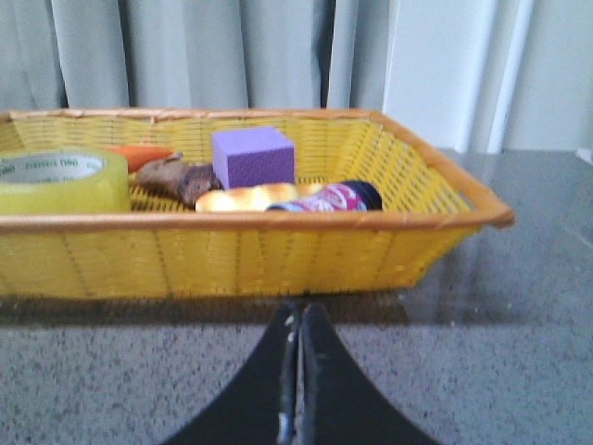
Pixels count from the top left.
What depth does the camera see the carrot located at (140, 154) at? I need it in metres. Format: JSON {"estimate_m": 0.437}
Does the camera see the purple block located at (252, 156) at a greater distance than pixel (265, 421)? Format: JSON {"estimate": true}
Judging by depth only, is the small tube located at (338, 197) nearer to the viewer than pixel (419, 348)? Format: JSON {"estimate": false}
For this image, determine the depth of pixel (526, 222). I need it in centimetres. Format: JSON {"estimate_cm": 43.0}
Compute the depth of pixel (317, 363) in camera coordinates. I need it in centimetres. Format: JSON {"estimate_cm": 8.3}
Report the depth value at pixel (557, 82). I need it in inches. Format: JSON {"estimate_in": 25.6}
